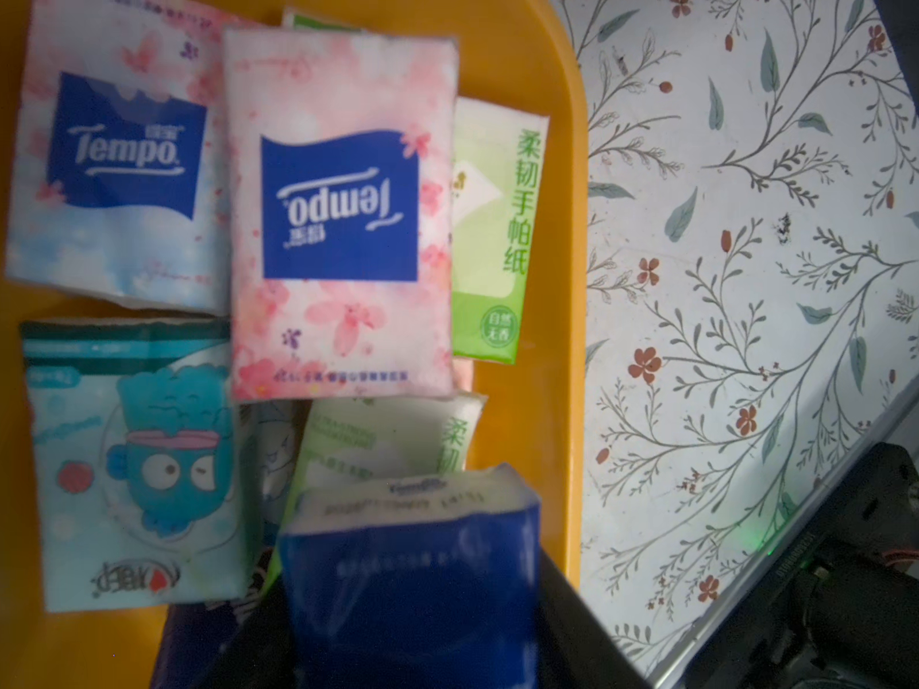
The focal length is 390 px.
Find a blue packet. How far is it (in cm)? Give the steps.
Position in the image: (409, 558)
Edge pixels: (284, 576), (537, 576)
Span in the image = 537 - 284 = 253 px
Actual span ≈ 4.3 cm
Depth = focal length · actual span / span in the image = 390 · 4.3 / 253 = 6.6 cm
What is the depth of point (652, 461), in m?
0.206
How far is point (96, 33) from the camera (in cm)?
9.1
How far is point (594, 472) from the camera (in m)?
0.198
